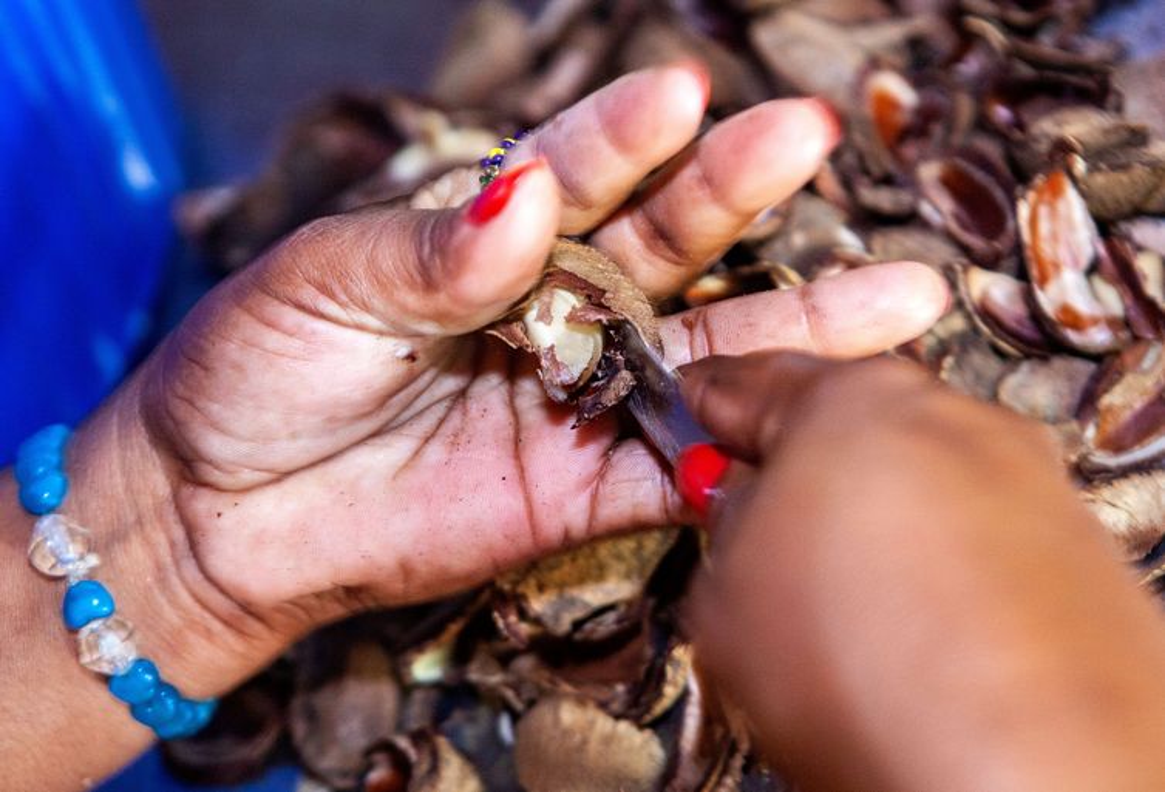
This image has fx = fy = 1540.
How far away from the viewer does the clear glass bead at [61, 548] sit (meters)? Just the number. 0.292
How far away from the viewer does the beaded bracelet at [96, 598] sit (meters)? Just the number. 0.290
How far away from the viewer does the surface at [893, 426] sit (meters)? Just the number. 0.198
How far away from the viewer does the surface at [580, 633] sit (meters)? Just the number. 0.304
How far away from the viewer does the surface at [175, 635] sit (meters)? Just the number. 0.298
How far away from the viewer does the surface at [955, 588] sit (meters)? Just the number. 0.186
